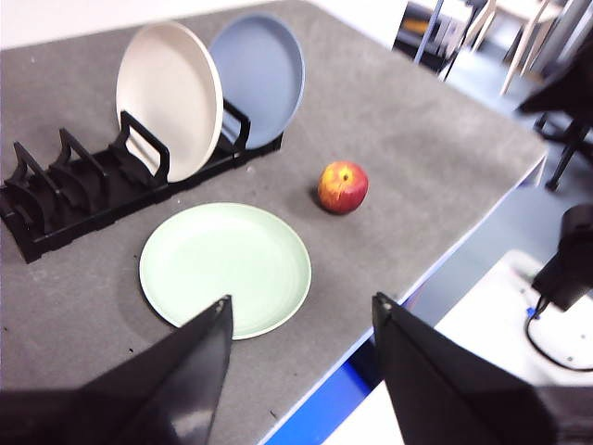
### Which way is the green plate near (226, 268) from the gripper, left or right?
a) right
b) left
b) left

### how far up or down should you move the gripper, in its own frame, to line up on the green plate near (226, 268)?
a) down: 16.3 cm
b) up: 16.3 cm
a) down: 16.3 cm

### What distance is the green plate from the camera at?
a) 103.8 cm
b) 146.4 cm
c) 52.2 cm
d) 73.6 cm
c) 52.2 cm

